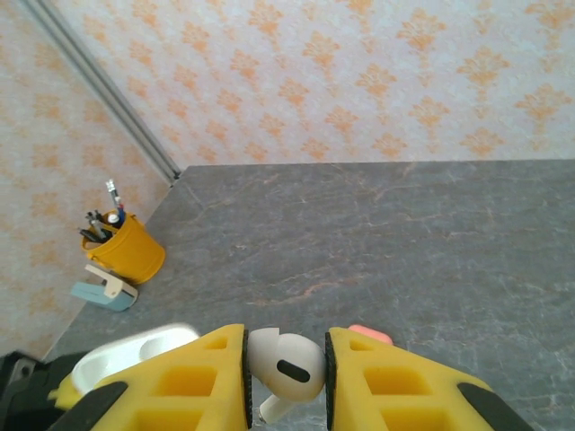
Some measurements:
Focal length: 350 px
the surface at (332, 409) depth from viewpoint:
3 inches
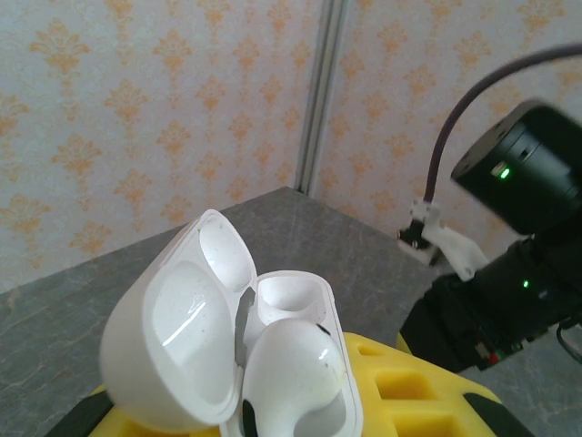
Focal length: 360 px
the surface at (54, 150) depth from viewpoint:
17 inches
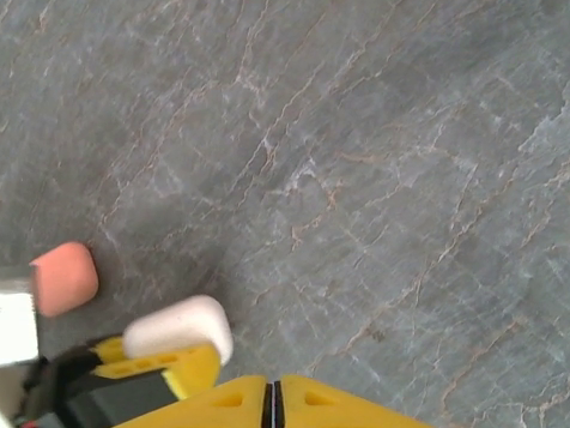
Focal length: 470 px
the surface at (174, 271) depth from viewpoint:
12 inches
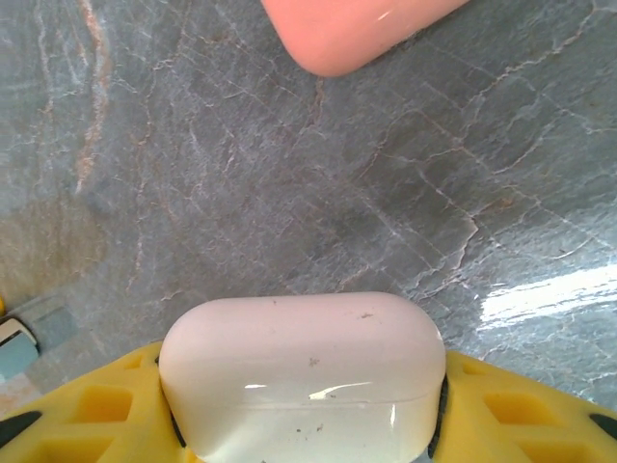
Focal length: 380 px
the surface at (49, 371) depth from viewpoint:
15 inches
